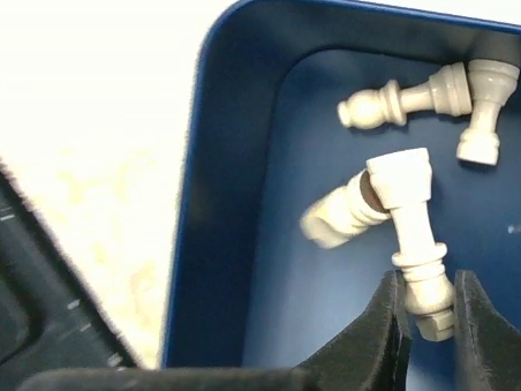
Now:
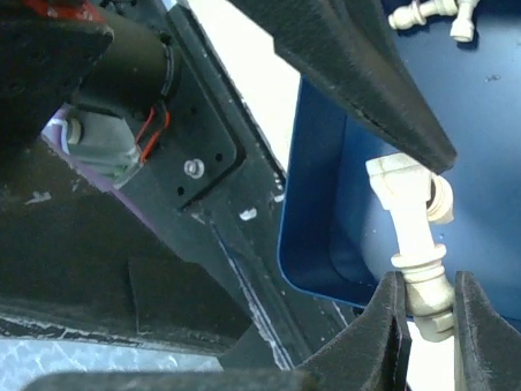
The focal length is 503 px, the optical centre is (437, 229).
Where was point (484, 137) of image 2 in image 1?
hidden
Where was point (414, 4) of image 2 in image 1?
[391, 90]
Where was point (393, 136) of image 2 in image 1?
moved
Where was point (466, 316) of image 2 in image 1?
on the gripper
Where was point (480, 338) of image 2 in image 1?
on the gripper
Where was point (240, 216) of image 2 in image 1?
out of view
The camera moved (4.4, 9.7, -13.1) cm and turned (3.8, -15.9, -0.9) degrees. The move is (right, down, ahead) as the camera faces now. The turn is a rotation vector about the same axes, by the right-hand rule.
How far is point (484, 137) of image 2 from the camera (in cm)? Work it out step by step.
Same point in image 1: hidden, so can't triangulate
Depth ≈ 29.1 cm
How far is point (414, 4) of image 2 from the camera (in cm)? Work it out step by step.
Same point in image 1: (391, 90)
Lens distortion: small
Corrected for the turn = (391, 90) rotated by (-3.8, 15.9, 0.9) degrees = (533, 124)
Parallax in y = 124 − 4 = 120 px
Pixels from centre = 124 − 229 = -105 px
Depth = (focal length × move down − pixels from centre × move ahead) ÷ parallax = (503 × 9.7 − (-105) × (-13.1)) ÷ 120 = (4879.1 − 1375.5) ÷ 120 = 3503.6 ÷ 120 = 29.2 cm
